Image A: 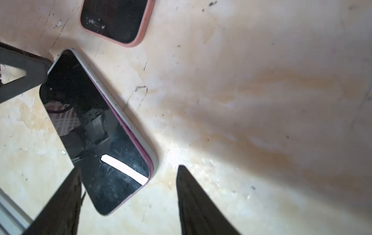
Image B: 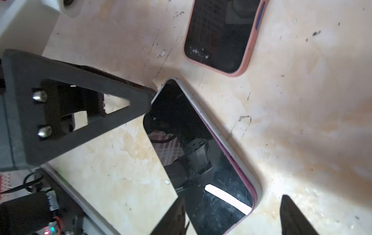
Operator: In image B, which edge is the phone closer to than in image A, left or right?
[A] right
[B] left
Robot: [A] right
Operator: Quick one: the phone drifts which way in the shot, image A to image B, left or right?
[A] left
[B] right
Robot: [B] right
